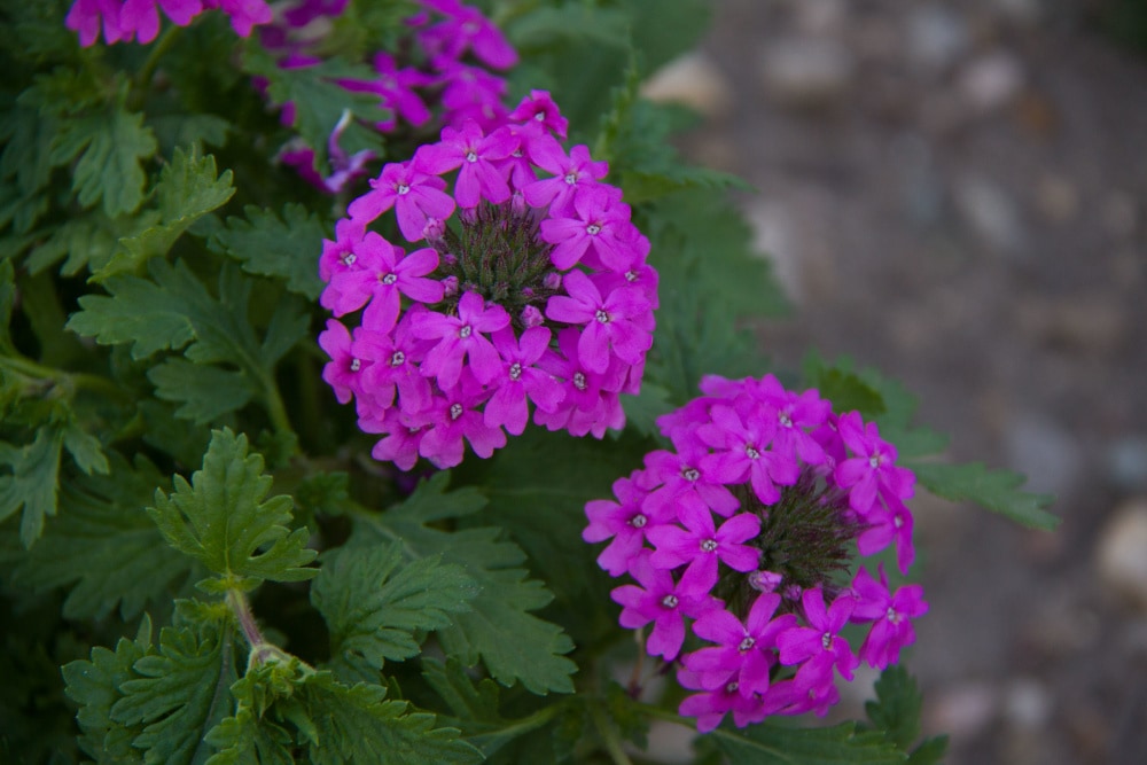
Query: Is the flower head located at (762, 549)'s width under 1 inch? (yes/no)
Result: no
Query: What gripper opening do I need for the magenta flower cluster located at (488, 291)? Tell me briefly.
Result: Maybe 2.4 inches.
